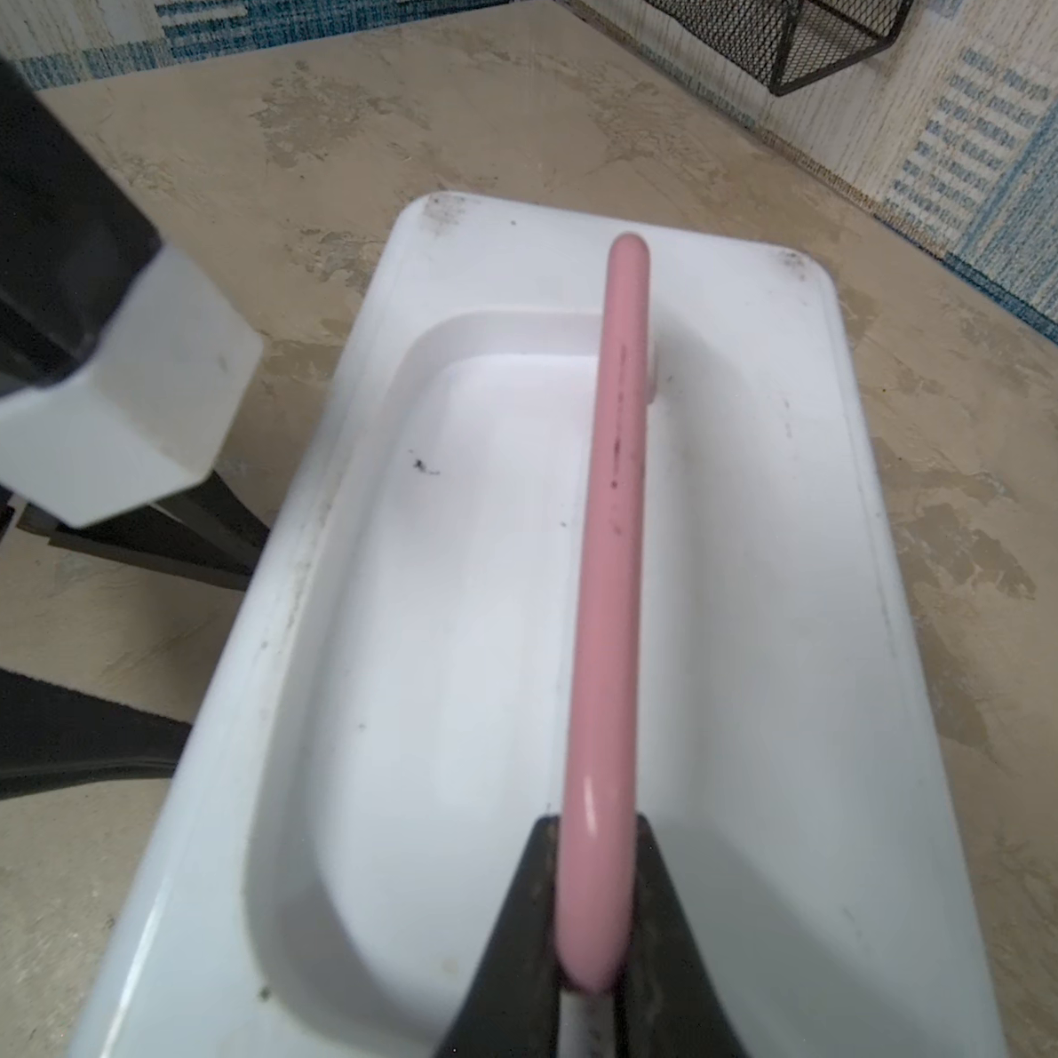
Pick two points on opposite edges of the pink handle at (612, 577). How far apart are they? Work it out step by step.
True span ~ 11.5 cm
Opposite edges: (587, 990), (633, 235)
Span in pixels = sqrt((633 - 587)**2 + (990 - 235)**2) = 756 px
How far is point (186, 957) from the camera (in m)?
0.086
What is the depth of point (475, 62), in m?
0.509
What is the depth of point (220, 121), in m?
0.419
